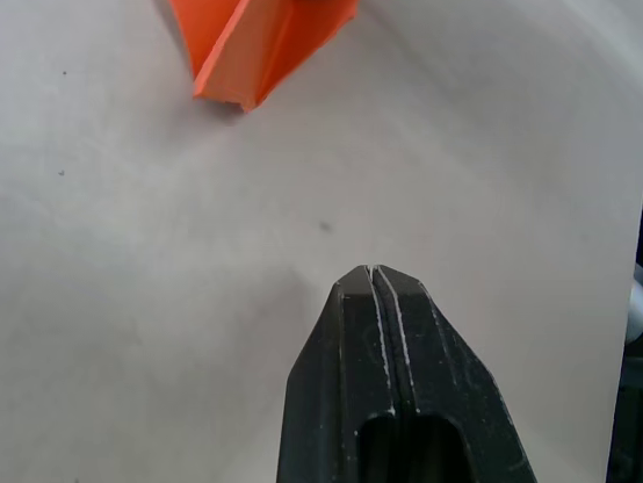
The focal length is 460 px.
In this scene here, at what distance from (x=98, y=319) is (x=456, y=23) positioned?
20.3 cm

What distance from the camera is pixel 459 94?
0.631 ft

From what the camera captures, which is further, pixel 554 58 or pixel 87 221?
pixel 554 58

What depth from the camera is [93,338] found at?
103 millimetres

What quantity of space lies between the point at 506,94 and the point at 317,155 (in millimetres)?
111

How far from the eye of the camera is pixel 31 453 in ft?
0.297

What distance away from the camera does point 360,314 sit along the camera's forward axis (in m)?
0.073

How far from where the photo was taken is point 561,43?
24.9cm

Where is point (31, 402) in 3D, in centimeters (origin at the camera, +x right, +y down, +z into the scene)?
(-6.0, 3.3, 9.4)

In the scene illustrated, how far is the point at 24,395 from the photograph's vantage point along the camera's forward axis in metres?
0.094

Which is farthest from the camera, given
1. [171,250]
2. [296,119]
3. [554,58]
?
[554,58]

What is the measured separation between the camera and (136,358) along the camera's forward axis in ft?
0.341

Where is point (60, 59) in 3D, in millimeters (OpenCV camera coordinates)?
(-75, -52, 133)

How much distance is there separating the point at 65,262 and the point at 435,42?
174 millimetres

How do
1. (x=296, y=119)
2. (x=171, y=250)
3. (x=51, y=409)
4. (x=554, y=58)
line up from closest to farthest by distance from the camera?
1. (x=51, y=409)
2. (x=171, y=250)
3. (x=296, y=119)
4. (x=554, y=58)

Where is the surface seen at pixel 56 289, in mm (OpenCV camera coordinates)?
(-61, 11, 105)

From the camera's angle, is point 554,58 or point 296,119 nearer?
point 296,119

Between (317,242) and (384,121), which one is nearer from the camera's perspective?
(317,242)

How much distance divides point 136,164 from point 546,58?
0.214m

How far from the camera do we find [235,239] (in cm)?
12.5

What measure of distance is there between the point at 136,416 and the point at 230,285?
0.037 metres

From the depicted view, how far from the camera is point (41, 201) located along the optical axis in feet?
0.370

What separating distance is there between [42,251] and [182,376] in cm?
4.4
